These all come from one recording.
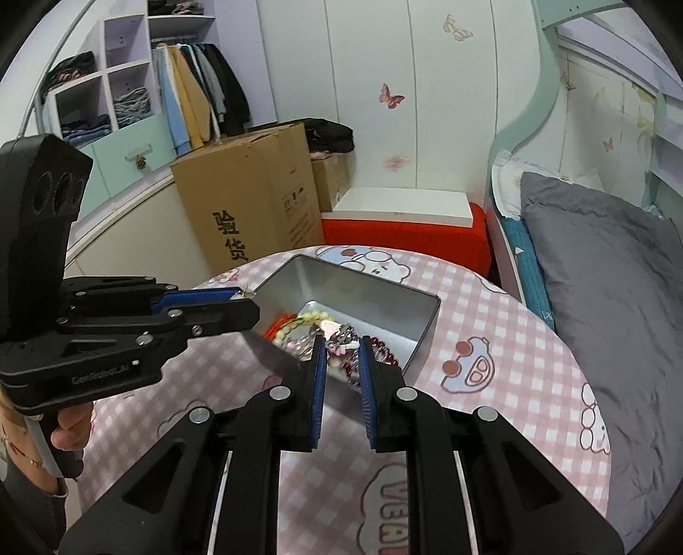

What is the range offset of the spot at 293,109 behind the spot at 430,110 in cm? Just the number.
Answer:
16.9
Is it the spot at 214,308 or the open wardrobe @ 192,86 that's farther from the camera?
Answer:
open wardrobe @ 192,86
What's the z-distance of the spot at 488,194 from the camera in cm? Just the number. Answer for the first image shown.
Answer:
112.3
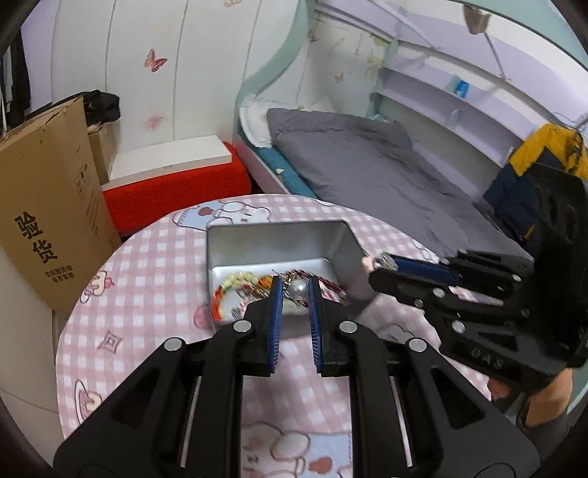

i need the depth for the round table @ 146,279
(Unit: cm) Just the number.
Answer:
20.6
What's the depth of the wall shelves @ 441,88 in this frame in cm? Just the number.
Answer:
107.2
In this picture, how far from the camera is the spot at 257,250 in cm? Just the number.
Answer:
23.5
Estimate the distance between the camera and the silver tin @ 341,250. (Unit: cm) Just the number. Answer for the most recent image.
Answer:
24.8
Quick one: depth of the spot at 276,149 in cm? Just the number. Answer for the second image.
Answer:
108.9
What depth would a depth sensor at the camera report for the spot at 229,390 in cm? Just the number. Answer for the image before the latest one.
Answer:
21.7
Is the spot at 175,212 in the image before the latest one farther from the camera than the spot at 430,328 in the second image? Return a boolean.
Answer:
true
